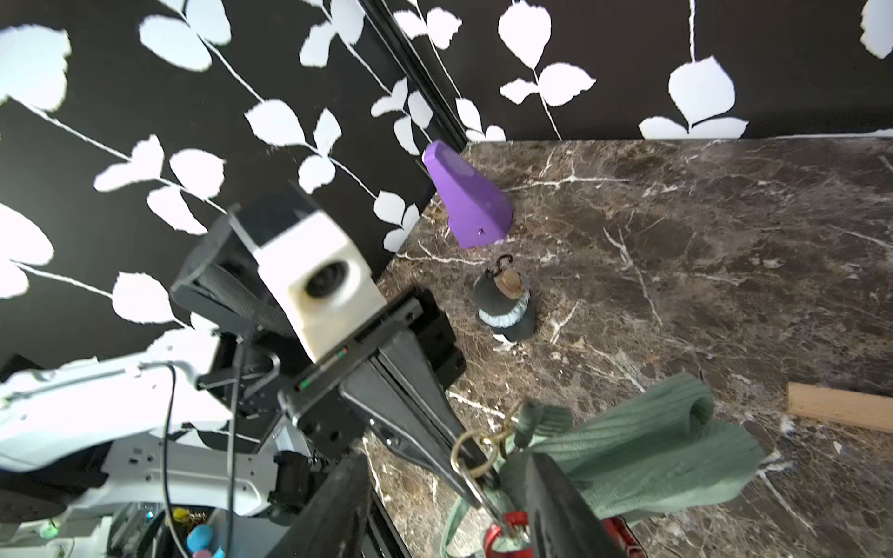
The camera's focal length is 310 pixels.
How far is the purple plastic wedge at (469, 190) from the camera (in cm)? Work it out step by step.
Actual size ≈ 17.1 cm
Edges: (454, 151), (490, 242)
Size in pixels = sqrt((490 - 454)^2 + (242 - 151)^2) = 98 px
Depth = focal length * actual size / size in pixels = 310 * 17.1 / 98 = 54.1 cm
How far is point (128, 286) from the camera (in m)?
0.555
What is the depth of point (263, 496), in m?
0.430
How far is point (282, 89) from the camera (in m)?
0.604
